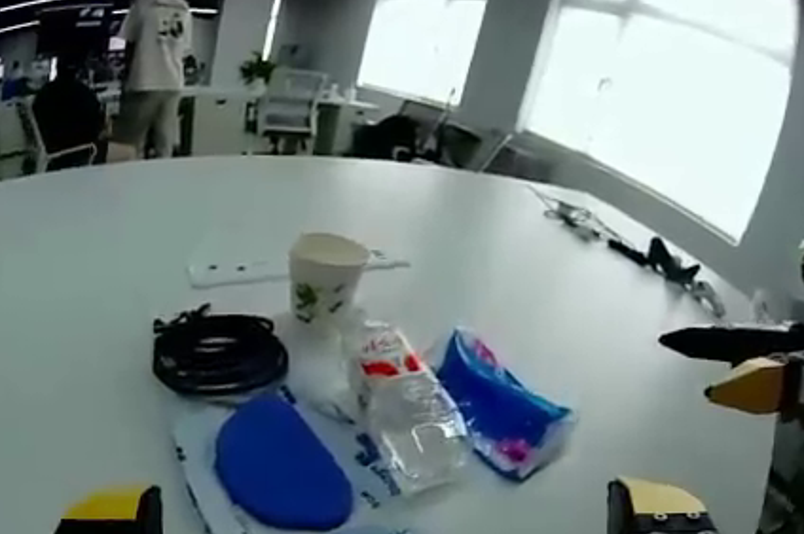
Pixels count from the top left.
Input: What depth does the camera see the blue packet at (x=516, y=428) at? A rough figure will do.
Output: roughly 31 centimetres
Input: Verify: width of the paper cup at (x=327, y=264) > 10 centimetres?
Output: no
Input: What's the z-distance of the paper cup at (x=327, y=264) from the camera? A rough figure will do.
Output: roughly 33 centimetres
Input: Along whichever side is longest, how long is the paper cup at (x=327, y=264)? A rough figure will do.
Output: roughly 9 centimetres
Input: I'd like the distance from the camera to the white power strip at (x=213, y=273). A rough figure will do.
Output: roughly 43 centimetres
